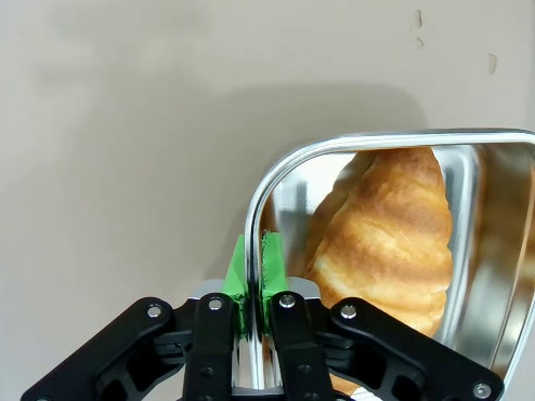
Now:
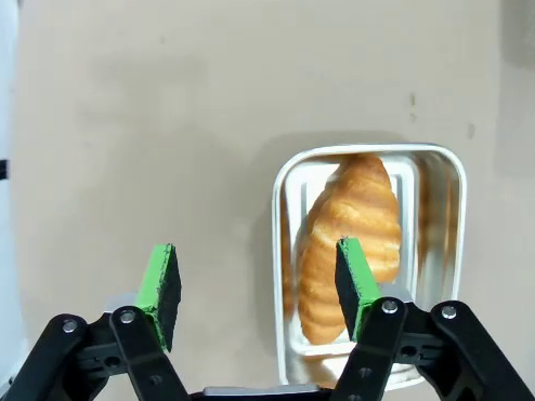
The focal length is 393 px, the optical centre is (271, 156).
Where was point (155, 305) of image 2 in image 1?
on the gripper
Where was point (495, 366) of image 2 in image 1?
on the gripper
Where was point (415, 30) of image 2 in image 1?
out of view
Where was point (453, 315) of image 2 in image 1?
on the gripper
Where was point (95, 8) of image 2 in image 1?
out of view
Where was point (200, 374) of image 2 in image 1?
hidden
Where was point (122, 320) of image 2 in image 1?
on the gripper
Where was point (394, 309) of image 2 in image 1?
on the gripper
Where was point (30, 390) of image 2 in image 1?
on the gripper
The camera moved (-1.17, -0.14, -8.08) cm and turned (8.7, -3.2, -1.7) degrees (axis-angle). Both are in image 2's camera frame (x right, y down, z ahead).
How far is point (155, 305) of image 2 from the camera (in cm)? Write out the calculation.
In image 1: it moves with the camera, so can't triangulate
Depth ≈ 10.5 cm
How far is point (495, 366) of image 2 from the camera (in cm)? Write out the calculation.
In image 1: it moves with the camera, so can't triangulate
Depth ≈ 7.5 cm
